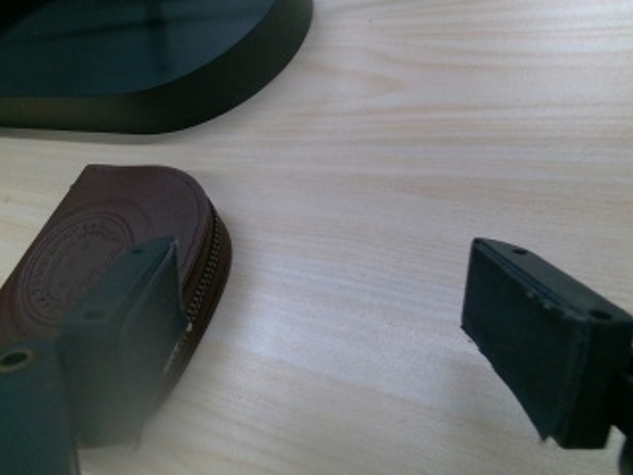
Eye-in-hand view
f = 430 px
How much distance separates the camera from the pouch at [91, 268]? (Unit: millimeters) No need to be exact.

Around 155 mm

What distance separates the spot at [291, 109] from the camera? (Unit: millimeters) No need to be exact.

Around 209 mm

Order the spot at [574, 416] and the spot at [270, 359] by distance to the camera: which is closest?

The spot at [574, 416]

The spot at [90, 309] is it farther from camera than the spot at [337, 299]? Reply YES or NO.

NO

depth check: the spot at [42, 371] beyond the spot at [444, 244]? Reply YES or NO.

NO

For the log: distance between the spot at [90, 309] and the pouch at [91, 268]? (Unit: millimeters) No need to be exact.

Around 100 mm

